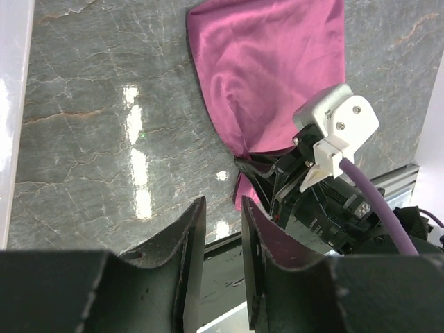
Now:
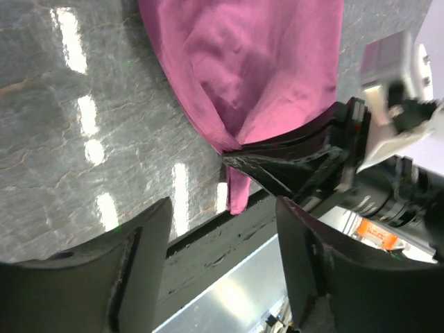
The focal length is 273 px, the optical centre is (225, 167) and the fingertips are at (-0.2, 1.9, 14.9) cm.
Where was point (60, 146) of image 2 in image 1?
[117, 152]
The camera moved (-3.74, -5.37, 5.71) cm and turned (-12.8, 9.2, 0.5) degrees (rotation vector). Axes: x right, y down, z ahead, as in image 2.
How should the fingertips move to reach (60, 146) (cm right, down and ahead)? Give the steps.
Match in image 1: (117, 152)
Lens distortion: small
With the camera's turn undone = (117, 152) rotated by (12.8, -9.2, -0.5) degrees = (56, 86)
Shift in y = 86 − 146 = -60 px
Pixels from centre = 86 − 167 = -81 px
Depth = (focal length × move down − pixels from centre × move ahead) / shift = (273 × (-5.37) − (-81) × 5.71) / (-60) = (-1466.01 − (-462.51)) / (-60) = -1003.5 / (-60) = 16.7 cm
Right of the camera ≈ -10.3 cm
Down from the camera ≈ -1.4 cm
Offset = (right, down, depth) − fingertips = (-10.3, -1.4, 16.7) − (-0.2, 1.9, 14.9) = (-10.1, -3.3, 1.8) cm
Between the fingers? no
